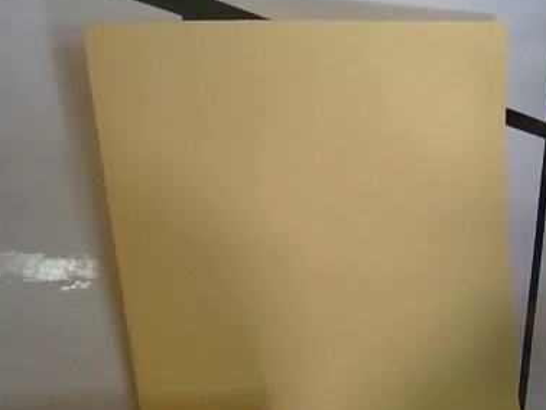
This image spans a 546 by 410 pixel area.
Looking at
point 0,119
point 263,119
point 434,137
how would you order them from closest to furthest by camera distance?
point 0,119
point 263,119
point 434,137

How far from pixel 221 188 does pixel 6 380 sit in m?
0.039

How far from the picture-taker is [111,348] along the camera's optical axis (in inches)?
3.08

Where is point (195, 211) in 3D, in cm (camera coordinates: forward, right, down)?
(8.4, -1.1, 0.1)

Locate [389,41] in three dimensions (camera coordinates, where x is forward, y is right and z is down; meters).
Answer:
(0.106, 0.021, -0.029)

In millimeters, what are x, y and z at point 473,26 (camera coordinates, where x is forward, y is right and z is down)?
(120, 41, -36)

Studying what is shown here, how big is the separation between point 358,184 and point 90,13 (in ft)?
0.172

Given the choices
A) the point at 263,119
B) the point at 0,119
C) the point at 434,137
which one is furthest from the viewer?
the point at 434,137

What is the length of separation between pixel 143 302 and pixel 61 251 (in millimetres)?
13

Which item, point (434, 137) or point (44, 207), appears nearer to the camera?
point (44, 207)

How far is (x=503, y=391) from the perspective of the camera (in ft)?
0.439

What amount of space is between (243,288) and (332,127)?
3.1 cm

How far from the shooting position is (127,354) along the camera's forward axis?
8.0cm

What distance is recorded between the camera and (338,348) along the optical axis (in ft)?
0.336

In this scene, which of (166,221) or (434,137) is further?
(434,137)

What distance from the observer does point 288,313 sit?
3.76 inches

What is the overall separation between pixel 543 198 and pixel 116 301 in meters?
0.111

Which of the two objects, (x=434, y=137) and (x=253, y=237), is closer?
(x=253, y=237)

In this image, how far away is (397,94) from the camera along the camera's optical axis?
0.108 metres

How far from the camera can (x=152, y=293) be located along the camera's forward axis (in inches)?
3.18

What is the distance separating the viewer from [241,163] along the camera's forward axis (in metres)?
0.088

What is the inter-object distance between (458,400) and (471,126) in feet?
0.196

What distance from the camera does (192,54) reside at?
0.083 m
